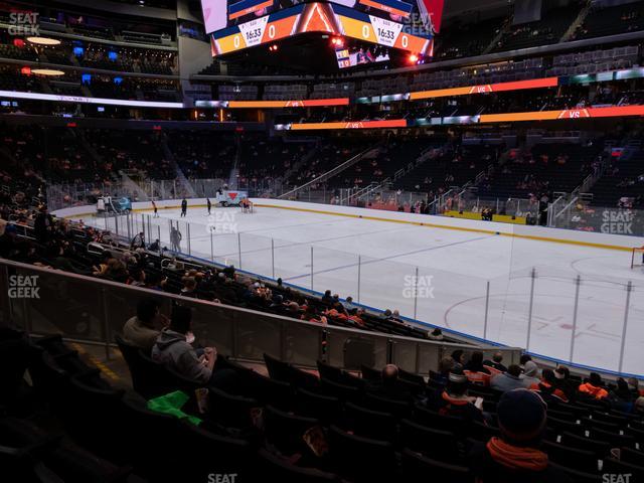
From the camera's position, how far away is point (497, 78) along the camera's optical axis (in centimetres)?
3688

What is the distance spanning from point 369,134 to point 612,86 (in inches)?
873

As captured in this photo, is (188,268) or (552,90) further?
(552,90)

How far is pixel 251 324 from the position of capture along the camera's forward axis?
5.66 metres

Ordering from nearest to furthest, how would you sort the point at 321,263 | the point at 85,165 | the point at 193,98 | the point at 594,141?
the point at 321,263 → the point at 594,141 → the point at 85,165 → the point at 193,98

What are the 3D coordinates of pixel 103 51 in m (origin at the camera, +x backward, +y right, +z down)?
(-50.12, -22.65, -19.63)

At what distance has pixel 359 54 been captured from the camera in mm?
35250

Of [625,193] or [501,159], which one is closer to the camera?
[625,193]

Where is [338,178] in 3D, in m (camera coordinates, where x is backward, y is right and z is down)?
(-42.09, 1.44, -5.47)

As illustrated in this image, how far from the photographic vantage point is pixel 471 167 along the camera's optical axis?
114ft

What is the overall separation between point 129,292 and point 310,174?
131ft

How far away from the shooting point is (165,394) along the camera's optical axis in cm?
338

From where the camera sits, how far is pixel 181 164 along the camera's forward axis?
47938mm

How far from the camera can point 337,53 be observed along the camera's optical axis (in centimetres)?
3541

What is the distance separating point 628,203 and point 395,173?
1807cm

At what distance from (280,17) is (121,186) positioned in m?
21.3

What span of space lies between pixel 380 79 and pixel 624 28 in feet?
72.0

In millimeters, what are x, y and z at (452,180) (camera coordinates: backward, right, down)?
(-33688, 9064, -4234)

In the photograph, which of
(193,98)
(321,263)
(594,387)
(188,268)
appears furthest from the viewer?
(193,98)

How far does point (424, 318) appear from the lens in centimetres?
1227

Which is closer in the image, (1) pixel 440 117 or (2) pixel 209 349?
(2) pixel 209 349

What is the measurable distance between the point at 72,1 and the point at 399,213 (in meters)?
37.3

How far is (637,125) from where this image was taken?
106ft
